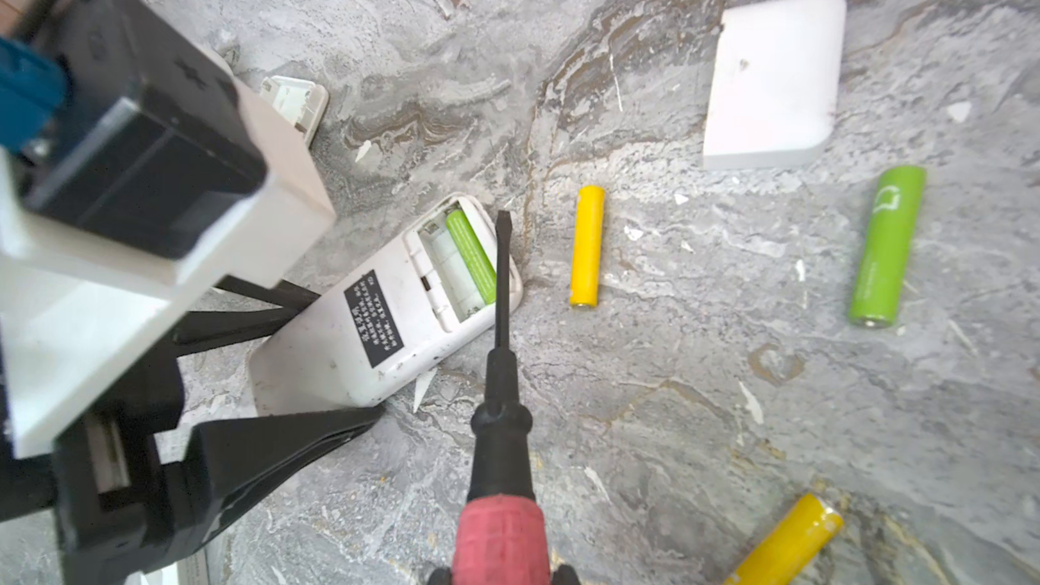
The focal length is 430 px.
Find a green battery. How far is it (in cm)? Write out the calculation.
Position in the image: (897, 197)
Endpoints: (869, 327), (904, 166)
Size in pixels = sqrt((904 - 869)^2 + (327 - 166)^2) = 165 px
Physical size ≈ 4.4 cm
Distance from the camera = focal length * physical size / size in pixels = 430 * 4.4 / 165 = 11.5 cm
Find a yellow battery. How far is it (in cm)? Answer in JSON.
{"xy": [812, 520], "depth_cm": 11.5}
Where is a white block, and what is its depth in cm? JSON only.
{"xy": [782, 39], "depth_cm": 14.1}
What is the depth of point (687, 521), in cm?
13.6
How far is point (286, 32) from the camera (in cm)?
29.5
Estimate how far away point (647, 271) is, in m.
0.156
